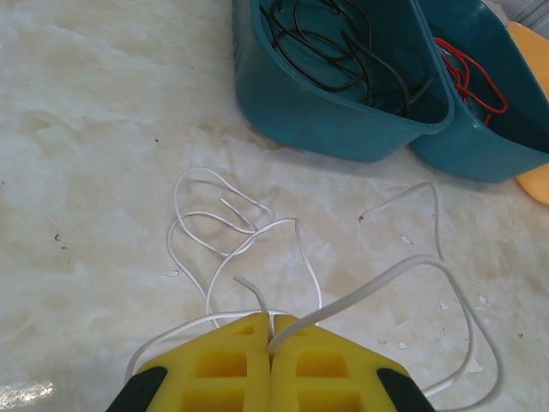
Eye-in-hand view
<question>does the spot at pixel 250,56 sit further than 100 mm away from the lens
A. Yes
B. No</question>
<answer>A.</answer>
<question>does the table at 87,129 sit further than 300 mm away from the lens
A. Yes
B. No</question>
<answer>B.</answer>
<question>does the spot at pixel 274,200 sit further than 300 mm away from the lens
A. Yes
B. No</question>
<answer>B.</answer>
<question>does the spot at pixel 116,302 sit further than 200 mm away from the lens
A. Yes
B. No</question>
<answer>B.</answer>
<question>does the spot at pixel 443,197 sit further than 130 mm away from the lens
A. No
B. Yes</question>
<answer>B.</answer>
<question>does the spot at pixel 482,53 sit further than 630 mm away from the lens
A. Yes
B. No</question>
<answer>B.</answer>
